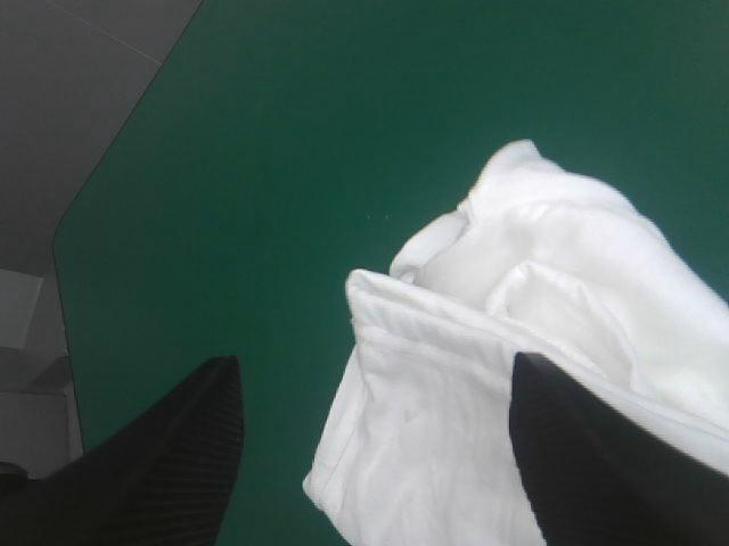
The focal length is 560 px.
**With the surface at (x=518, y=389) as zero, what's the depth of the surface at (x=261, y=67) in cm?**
32.6 cm

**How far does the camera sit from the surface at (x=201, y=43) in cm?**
51.7 cm

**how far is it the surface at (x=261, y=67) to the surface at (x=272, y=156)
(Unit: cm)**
8.6 cm

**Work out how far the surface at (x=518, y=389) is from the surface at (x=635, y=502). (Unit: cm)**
4.5 cm

